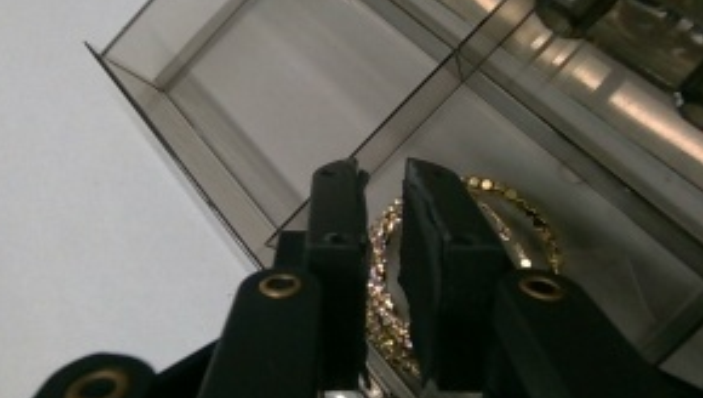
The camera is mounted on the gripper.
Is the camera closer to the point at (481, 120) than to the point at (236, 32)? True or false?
true
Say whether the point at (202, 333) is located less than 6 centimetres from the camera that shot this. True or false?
false
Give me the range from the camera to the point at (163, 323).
14.9 centimetres
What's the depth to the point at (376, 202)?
13.8 centimetres
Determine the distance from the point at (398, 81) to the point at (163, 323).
9.5 centimetres
